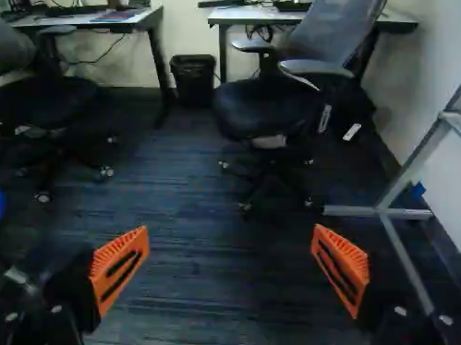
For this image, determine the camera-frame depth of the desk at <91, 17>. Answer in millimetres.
1402 millimetres
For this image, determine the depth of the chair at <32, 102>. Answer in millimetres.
1088 millimetres
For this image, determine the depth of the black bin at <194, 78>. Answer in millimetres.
1837 millimetres
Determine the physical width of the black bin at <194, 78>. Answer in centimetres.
32.2 centimetres
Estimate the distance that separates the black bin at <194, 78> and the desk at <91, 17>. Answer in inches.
30.4 inches
